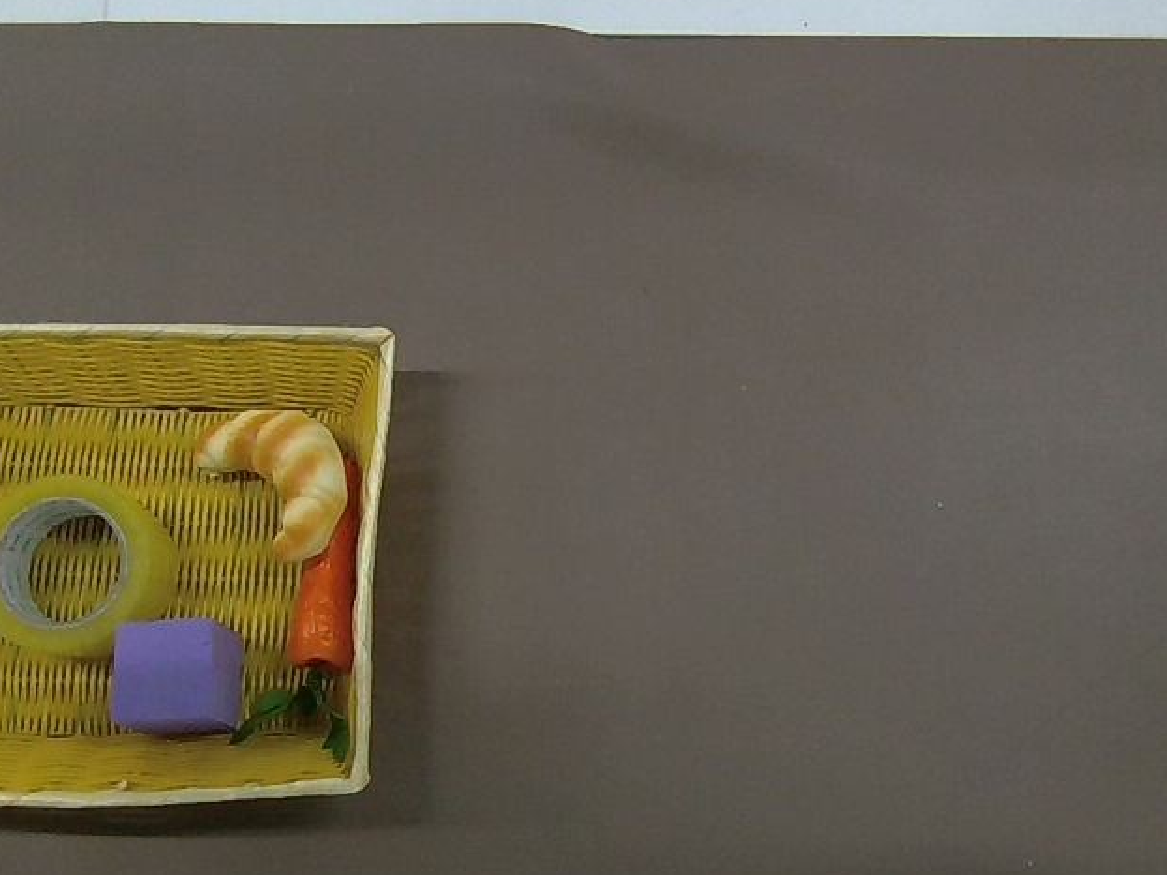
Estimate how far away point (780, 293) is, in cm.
90.3
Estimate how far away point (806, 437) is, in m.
0.89
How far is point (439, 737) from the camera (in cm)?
86.0
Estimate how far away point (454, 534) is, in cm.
88.5
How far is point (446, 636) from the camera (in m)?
0.86
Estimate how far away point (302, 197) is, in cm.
91.3
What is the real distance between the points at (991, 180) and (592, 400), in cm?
33.0
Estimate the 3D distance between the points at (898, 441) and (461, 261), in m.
0.33
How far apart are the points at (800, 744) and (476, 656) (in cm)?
22.6
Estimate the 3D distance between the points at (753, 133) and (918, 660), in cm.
38.8
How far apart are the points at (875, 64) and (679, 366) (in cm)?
26.8
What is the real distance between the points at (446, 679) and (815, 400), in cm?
31.8
